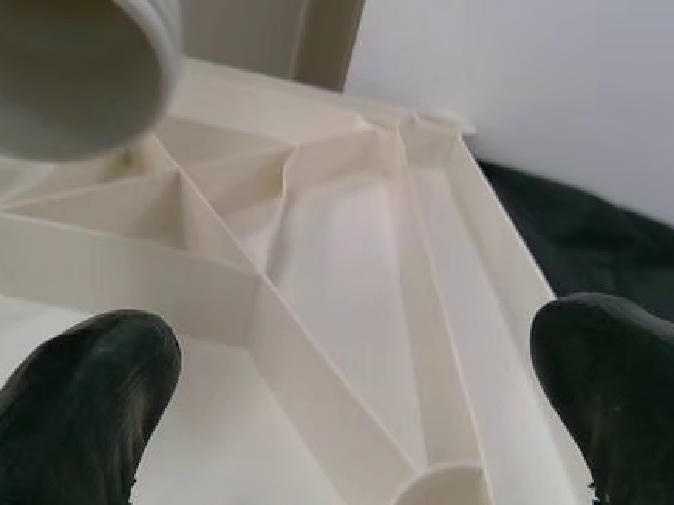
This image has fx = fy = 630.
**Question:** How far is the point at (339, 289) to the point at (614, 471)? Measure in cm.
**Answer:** 20.7 centimetres

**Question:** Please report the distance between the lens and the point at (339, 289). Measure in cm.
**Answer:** 28.4 centimetres

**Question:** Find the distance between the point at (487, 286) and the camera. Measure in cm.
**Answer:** 29.9 centimetres

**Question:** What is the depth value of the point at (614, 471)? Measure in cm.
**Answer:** 8.0 centimetres

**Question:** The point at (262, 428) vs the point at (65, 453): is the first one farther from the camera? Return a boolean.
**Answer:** true

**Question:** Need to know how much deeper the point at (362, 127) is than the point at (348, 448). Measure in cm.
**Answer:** 28.9 centimetres

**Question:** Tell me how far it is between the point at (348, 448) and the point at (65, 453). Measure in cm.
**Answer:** 12.6 centimetres

